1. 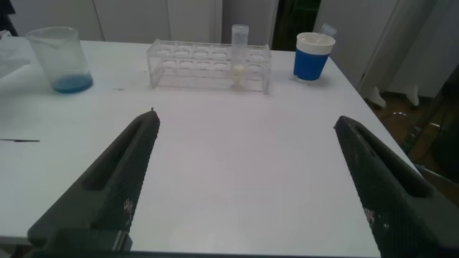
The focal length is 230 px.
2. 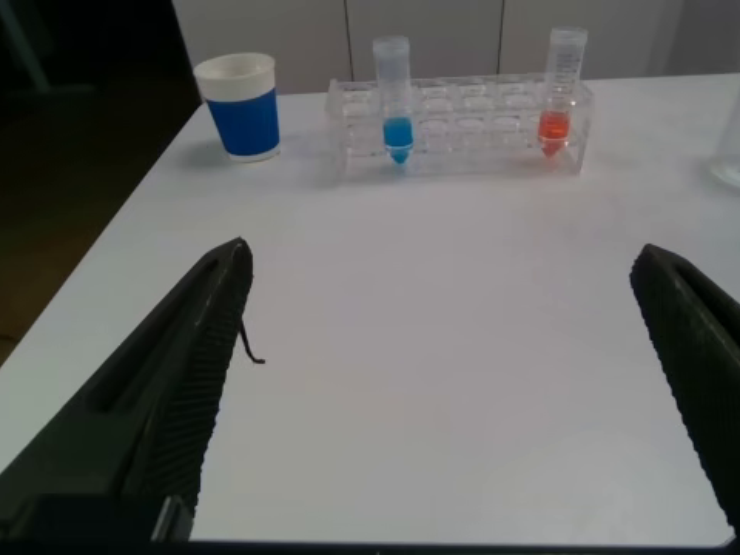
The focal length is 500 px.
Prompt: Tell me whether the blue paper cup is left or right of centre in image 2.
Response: Left

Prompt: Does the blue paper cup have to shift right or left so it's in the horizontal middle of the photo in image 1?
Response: Left

